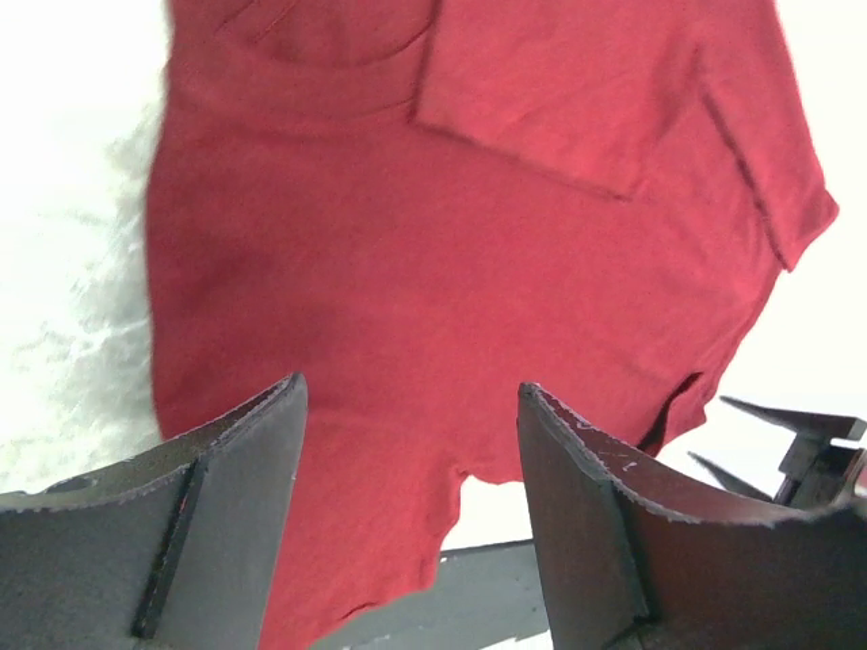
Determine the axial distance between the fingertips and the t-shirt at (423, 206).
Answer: I'd say 12.3 cm.
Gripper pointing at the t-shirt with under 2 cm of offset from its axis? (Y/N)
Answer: N
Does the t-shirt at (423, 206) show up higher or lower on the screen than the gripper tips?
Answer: In the 2D image, the t-shirt at (423, 206) appears higher than the gripper tips.
